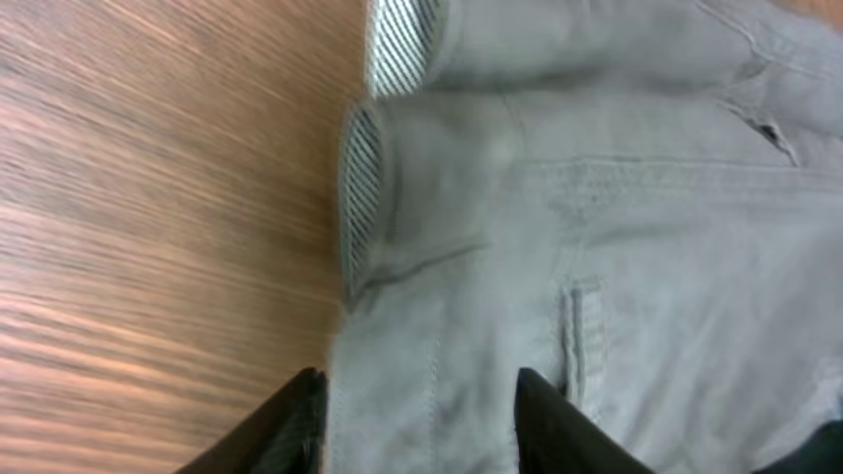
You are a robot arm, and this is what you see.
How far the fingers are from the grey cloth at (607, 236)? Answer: 13.1 centimetres
